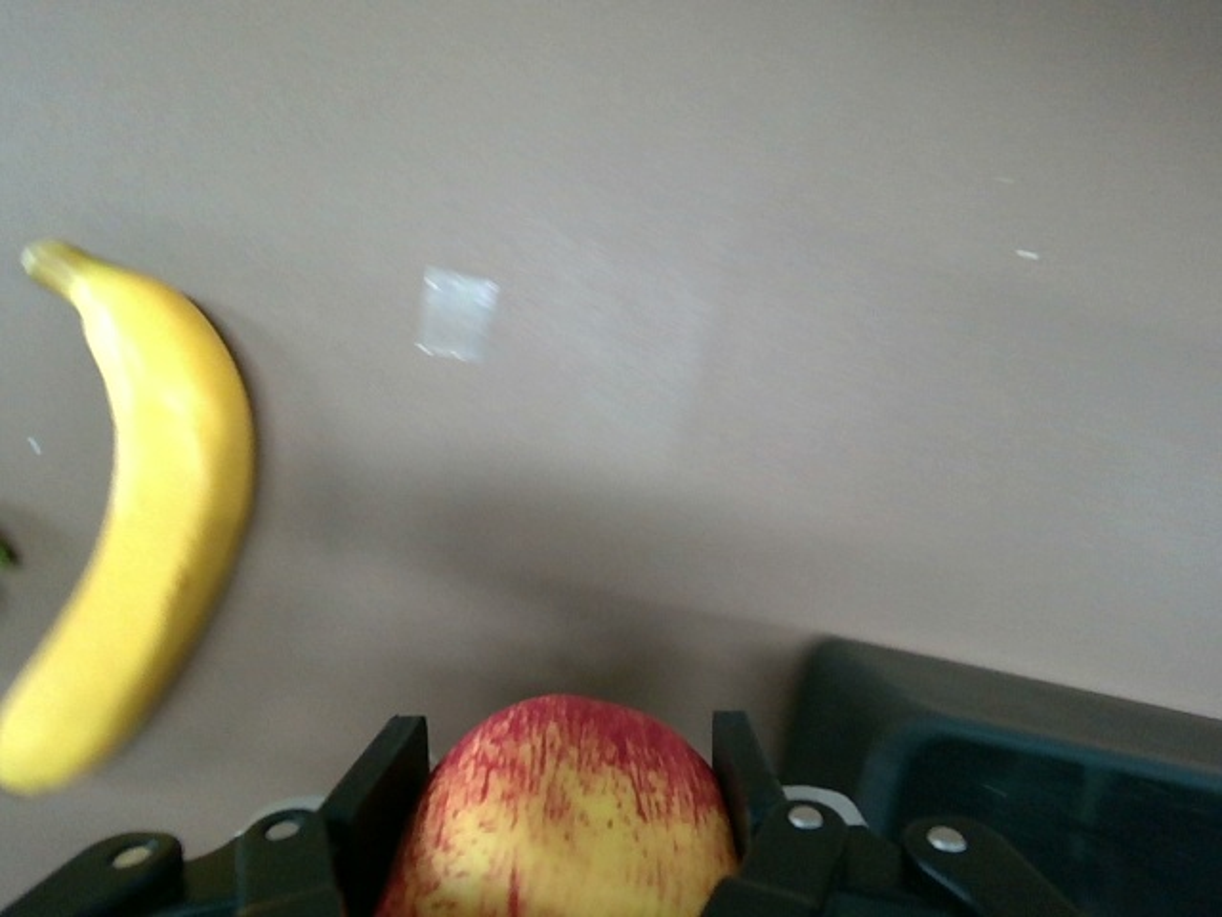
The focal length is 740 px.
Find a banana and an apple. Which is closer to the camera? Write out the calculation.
Banana: at (125, 631), depth ≈ 24.1 cm
Apple: at (569, 807), depth ≈ 11.5 cm
Depths: 11.5 < 24.1
Closer: apple
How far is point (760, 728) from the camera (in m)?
0.289
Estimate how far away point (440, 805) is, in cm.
12.0
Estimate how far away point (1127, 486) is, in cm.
28.5
